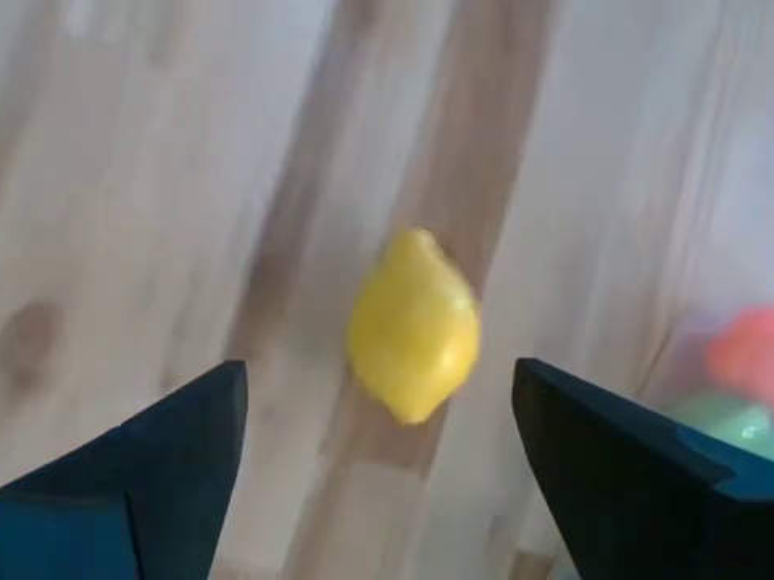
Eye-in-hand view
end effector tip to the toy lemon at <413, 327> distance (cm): 6.0
